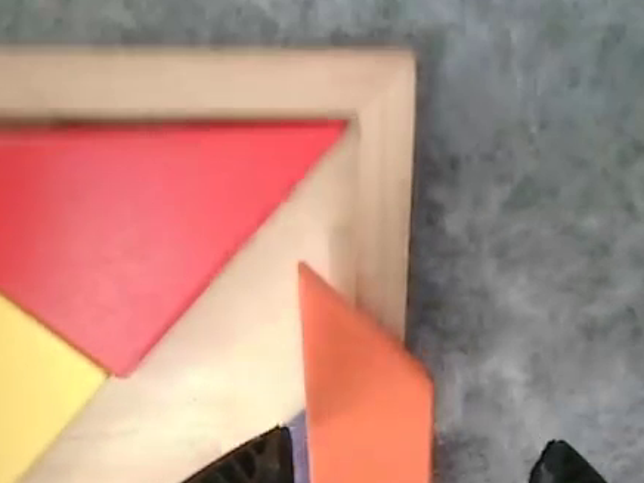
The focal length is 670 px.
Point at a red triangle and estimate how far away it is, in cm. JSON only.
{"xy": [102, 229], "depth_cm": 13.2}
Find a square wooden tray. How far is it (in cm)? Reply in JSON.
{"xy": [343, 225], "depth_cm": 13.9}
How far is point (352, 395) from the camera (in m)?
0.136
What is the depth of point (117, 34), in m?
0.128
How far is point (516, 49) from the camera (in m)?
0.126
